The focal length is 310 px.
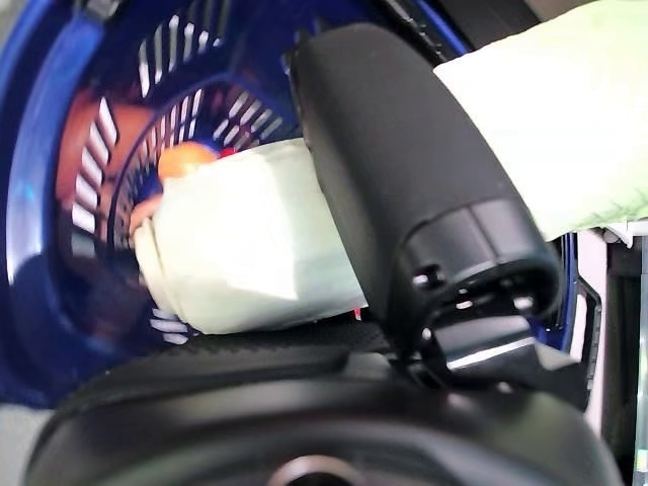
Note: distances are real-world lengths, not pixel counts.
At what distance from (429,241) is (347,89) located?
0.039 meters

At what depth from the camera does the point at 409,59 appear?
0.226 ft

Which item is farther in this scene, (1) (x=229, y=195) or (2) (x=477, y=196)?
(1) (x=229, y=195)

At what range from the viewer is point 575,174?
0.102 m

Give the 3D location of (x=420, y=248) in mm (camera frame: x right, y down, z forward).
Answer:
(17, 2, 53)

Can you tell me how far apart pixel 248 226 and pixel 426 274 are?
5.8 centimetres

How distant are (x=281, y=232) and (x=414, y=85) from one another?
5.2cm

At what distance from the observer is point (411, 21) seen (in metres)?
0.219

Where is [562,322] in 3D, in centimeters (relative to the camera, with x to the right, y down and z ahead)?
(24.7, 8.8, 31.4)

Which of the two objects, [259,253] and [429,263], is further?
[259,253]

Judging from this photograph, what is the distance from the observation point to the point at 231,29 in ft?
0.745

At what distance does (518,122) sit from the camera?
3.94 inches

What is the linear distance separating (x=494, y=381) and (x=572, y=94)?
3.86 inches

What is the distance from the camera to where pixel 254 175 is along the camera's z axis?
0.099 metres

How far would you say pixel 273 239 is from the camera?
9.2 cm

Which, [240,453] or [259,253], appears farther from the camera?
[259,253]

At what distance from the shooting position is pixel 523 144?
10.0cm

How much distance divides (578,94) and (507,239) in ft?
0.276

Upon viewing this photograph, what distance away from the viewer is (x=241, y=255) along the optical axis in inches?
3.60

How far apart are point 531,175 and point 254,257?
0.092m

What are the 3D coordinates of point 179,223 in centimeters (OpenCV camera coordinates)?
(-4.4, -0.4, 9.6)
